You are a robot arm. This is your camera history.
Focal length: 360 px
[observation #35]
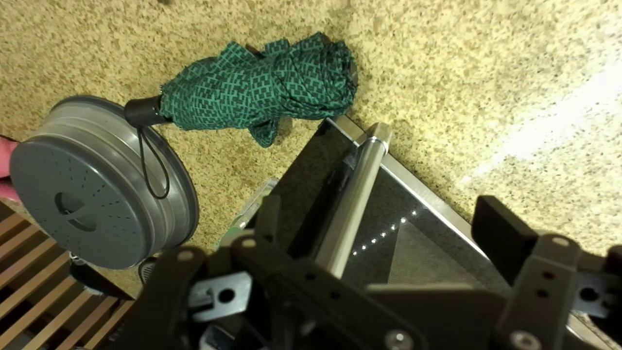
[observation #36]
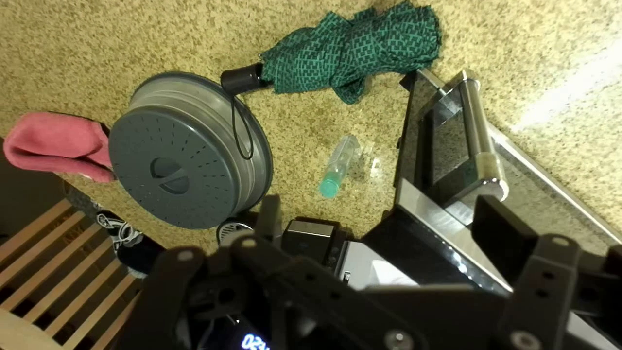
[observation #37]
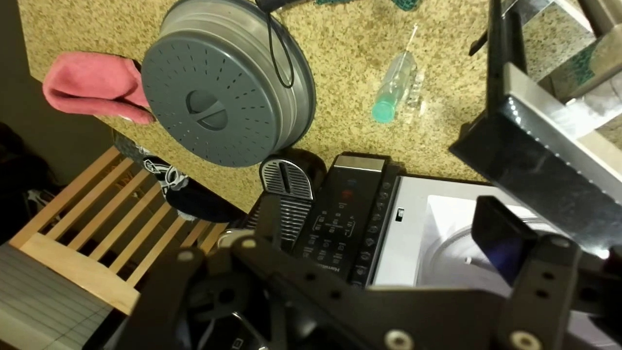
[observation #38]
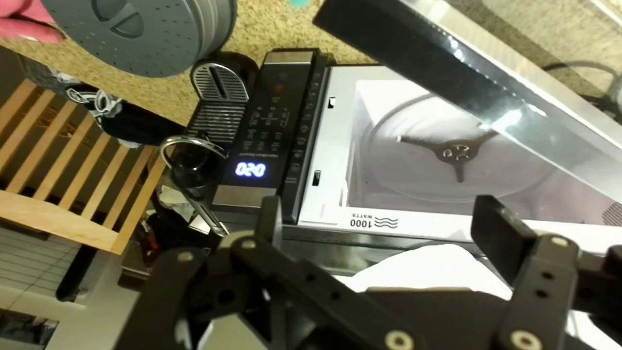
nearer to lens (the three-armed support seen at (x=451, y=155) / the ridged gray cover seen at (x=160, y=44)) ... the ridged gray cover
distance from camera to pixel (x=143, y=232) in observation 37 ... 1102 mm
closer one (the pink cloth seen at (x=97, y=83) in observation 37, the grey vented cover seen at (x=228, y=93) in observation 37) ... the grey vented cover
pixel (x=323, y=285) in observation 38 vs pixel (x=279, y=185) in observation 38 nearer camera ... pixel (x=323, y=285) in observation 38
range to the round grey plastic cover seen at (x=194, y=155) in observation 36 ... 494 mm
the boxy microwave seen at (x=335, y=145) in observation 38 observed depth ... 466 mm
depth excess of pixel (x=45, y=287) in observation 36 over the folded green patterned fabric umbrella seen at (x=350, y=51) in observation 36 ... 650 mm
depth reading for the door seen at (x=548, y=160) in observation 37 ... 142 mm
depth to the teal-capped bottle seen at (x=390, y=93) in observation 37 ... 368 mm
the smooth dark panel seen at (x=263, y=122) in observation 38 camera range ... 464 mm
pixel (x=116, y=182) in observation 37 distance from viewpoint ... 1143 mm
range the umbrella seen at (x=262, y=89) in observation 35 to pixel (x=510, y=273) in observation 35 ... 243 mm
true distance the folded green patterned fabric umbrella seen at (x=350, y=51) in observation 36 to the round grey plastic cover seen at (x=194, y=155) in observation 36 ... 255 mm
